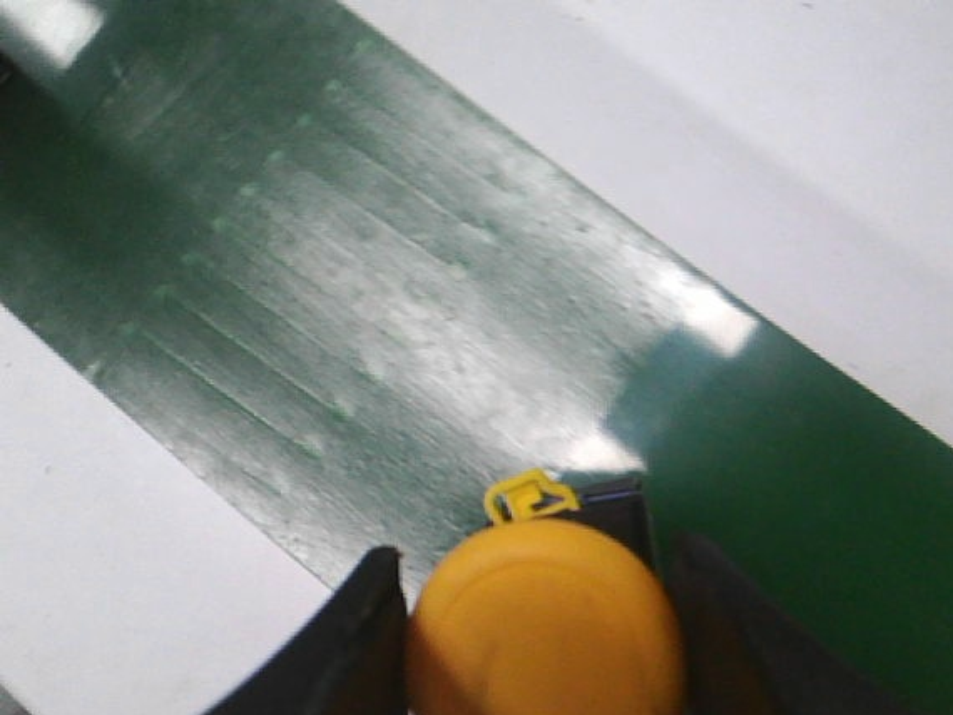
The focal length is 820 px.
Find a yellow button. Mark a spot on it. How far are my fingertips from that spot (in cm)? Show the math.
Where the fingertips would meet: pixel (550, 607), depth: about 11.7 cm
Yellow button: pixel (544, 650), depth: about 9.4 cm
Ahead = object depth - fingertip depth = 9.4 - 11.7 = -2.3 cm
Right of the fingertips: about -0.1 cm
Down from the fingertips: about -0.1 cm
Straight-line distance = sqrt(ahead^2 + right^2 + down^2) = sqrt((-2.3)^2 + (-0.1)^2 + (-0.1)^2) = 2.3 cm
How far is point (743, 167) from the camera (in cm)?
33.3
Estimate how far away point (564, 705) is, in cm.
9.2
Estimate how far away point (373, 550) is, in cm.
11.2
